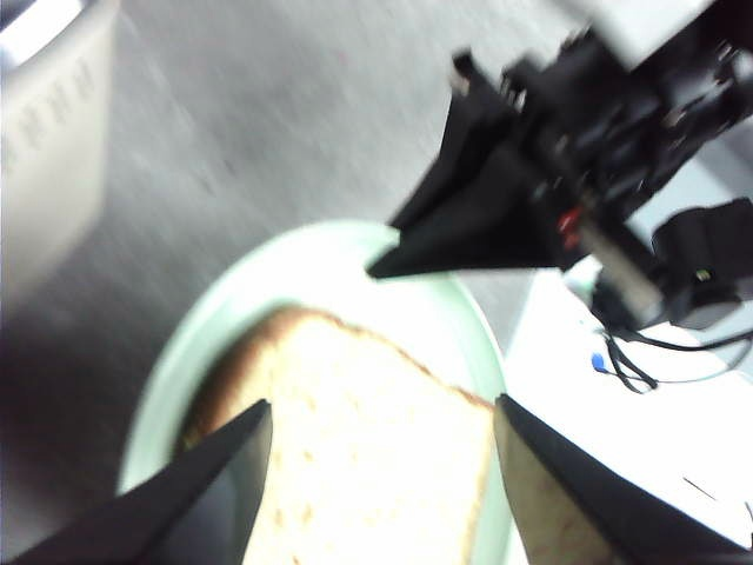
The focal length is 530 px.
Q: Let me know the depth of the bread at (377, 459). No need to be exact.
A: Estimated at 8 in.
